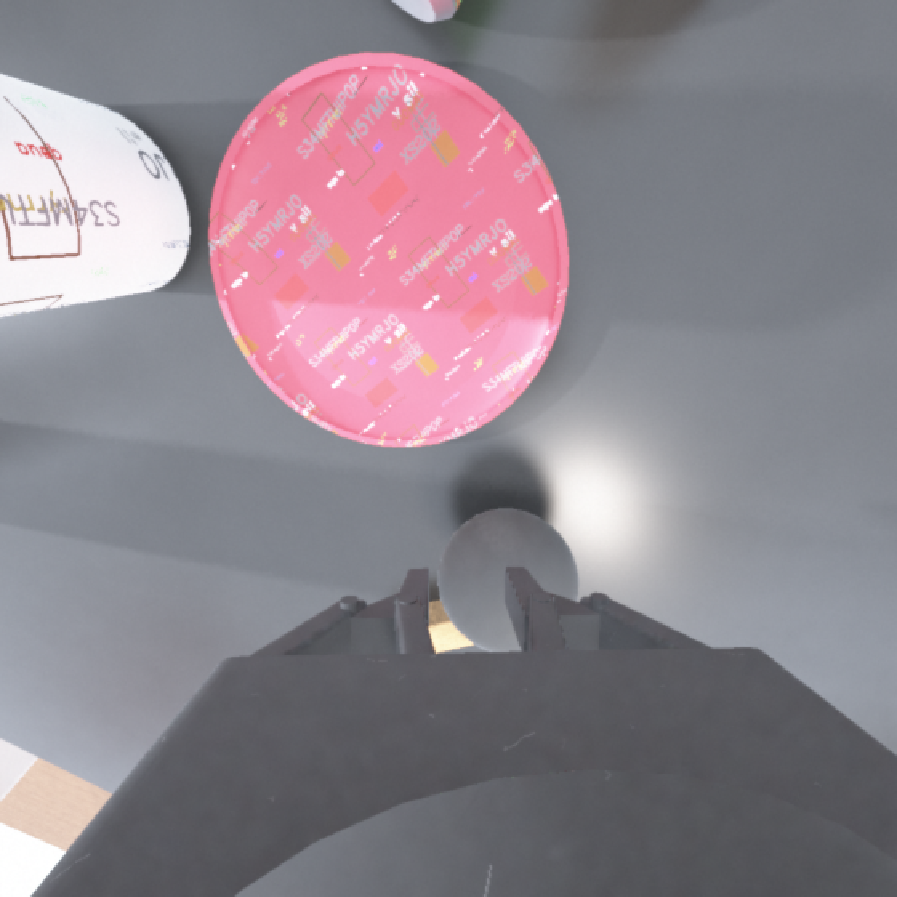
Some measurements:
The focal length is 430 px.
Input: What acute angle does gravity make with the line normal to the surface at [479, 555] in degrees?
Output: Roughly 64 degrees.
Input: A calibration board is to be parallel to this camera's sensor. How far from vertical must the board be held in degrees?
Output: Roughly 62 degrees.
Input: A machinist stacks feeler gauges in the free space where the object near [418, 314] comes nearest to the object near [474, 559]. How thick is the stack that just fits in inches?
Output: Roughly 1.5 in.
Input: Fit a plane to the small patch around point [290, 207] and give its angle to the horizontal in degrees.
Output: Roughly 0 degrees.
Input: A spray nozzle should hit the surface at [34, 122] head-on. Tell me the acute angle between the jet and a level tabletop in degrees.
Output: Roughly 0 degrees.
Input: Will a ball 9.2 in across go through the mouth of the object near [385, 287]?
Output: Nope.
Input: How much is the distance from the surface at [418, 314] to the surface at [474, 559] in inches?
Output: Roughly 4.2 in.
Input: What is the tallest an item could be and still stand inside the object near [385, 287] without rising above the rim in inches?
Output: Roughly 0.3 in.
